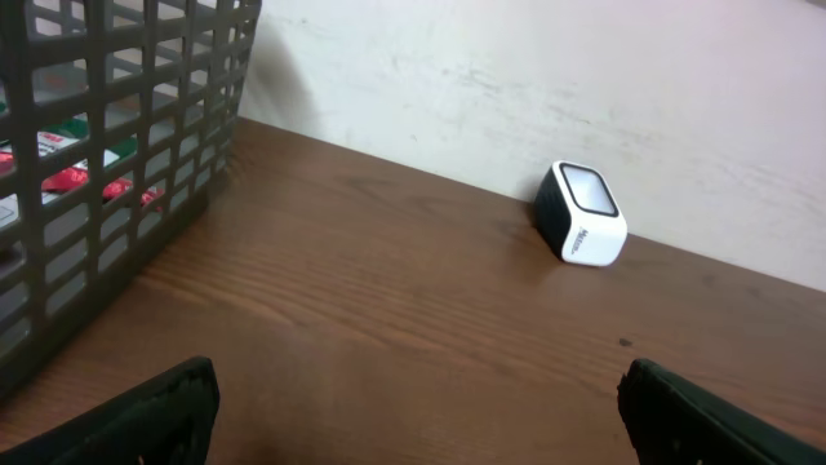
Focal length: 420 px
I need to move sideways to line up with the basket at column 98, row 189, and the move is 0.153 meters left.
Relative to the camera, the basket at column 98, row 189 sits at a depth of 0.201 meters.
